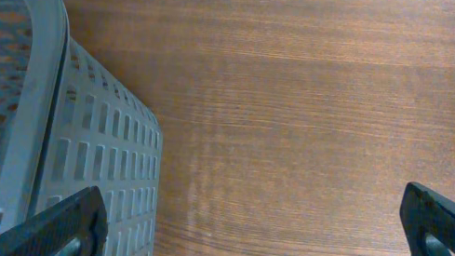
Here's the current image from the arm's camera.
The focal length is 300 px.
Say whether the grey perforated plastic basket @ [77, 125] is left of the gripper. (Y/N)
Y

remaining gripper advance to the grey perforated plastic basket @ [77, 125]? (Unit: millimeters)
113

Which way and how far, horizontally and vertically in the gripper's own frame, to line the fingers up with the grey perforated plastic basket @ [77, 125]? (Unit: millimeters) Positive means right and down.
-127, 43

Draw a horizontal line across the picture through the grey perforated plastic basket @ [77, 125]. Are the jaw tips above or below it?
below

